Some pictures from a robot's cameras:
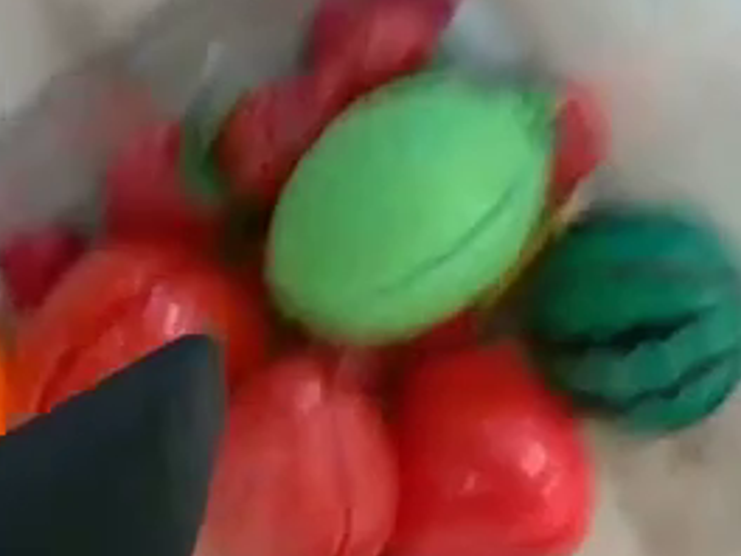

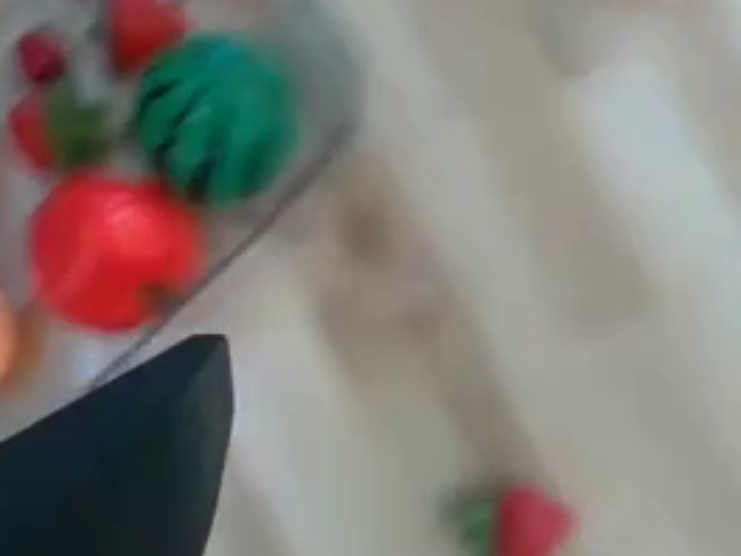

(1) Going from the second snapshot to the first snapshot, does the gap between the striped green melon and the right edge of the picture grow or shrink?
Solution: shrink
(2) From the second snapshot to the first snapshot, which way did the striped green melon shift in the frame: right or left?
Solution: right
